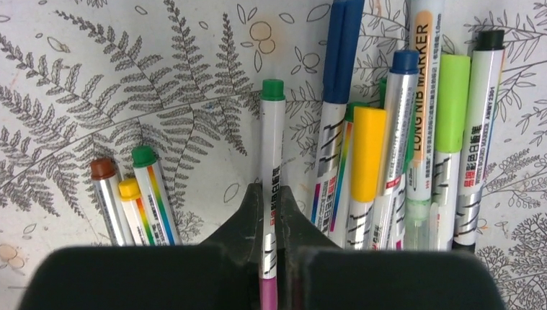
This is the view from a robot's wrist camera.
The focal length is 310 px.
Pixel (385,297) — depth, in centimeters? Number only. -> 3.1
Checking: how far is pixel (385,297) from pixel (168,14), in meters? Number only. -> 0.130
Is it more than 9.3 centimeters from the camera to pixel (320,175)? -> Yes.
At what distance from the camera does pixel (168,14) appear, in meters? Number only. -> 0.126
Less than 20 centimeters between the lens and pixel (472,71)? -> Yes.
